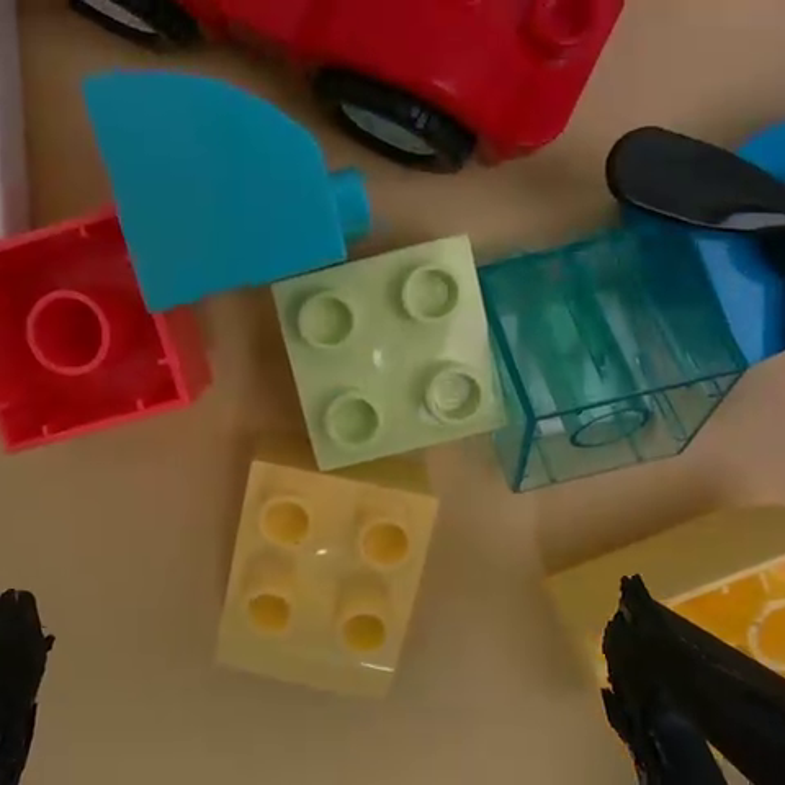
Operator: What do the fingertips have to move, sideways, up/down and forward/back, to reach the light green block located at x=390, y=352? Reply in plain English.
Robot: The fingertips need to go 1.1 centimeters right, 3.5 centimeters up and 2.5 centimeters forward.
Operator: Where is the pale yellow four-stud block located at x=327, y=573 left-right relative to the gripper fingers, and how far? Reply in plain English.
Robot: 0.1 centimeters right, approximately.
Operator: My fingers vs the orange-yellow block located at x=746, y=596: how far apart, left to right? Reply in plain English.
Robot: That's 7.1 centimeters right.
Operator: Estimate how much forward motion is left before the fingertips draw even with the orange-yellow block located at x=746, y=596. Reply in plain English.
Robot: Estimated 1.0 centimeters.
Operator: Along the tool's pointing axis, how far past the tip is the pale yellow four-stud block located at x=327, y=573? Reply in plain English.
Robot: Approximately 1.5 centimeters.
